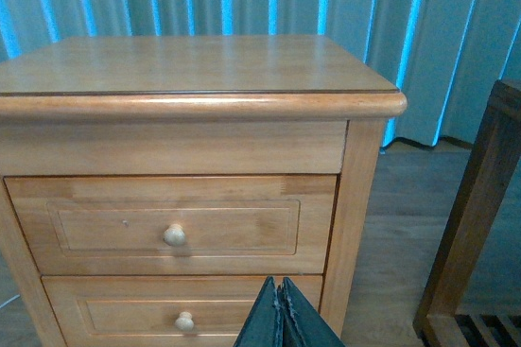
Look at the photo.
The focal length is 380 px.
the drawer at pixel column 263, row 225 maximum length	37 centimetres
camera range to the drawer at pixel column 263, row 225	45 centimetres
